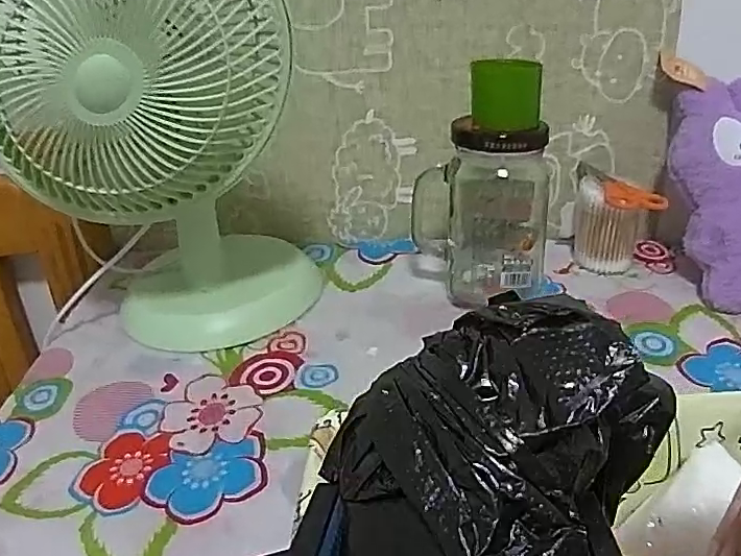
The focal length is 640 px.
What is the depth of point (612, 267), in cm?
55.7
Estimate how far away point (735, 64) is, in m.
0.538
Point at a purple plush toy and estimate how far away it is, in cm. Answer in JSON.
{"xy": [736, 152], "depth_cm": 49.0}
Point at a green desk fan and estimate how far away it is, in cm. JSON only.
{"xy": [127, 29], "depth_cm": 29.1}
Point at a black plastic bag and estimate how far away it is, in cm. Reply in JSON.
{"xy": [470, 463], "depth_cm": 9.8}
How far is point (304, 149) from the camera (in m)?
0.566
